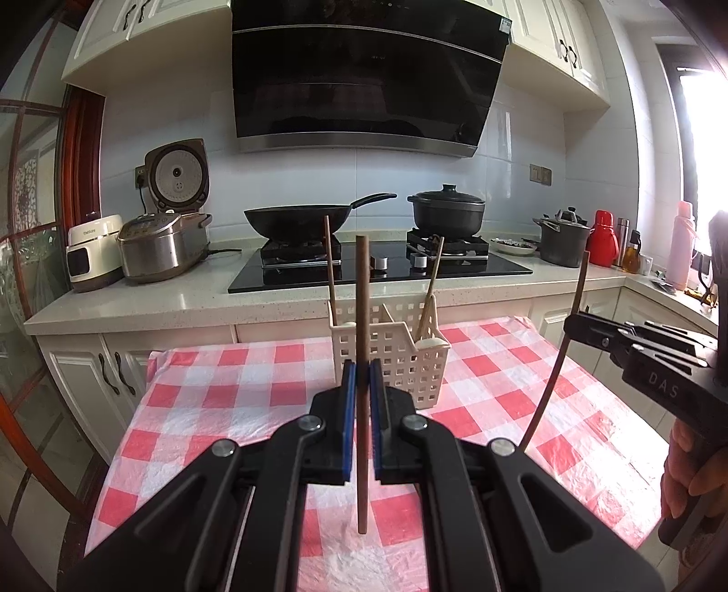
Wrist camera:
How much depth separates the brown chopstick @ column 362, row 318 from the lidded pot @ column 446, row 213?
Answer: ~63 centimetres
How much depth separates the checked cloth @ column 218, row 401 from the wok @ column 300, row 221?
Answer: ~28 centimetres
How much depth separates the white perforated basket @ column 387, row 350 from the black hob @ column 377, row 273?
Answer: ~33 centimetres
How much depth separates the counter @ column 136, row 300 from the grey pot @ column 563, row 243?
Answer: ~26 centimetres
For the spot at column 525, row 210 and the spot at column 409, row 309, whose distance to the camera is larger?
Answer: the spot at column 525, row 210
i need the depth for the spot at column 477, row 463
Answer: ~6 centimetres
